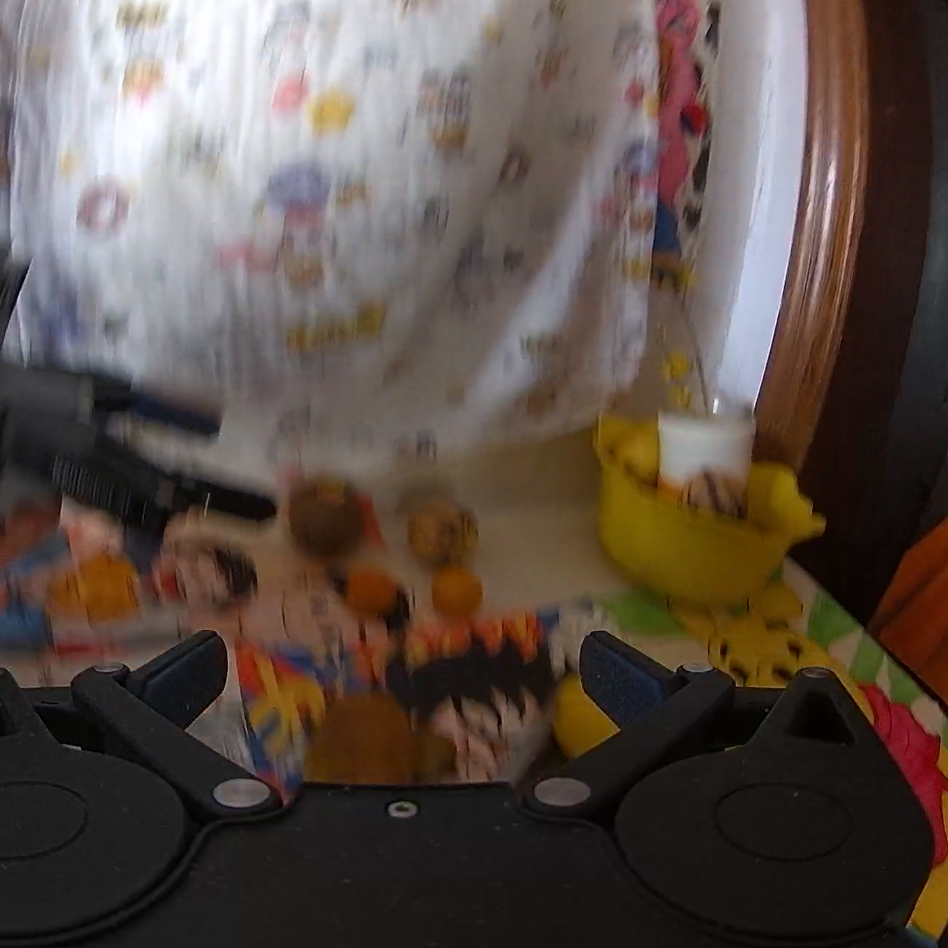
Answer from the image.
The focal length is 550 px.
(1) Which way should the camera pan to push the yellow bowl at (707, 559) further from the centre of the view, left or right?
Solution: Left
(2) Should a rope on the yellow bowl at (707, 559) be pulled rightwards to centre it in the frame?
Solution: No
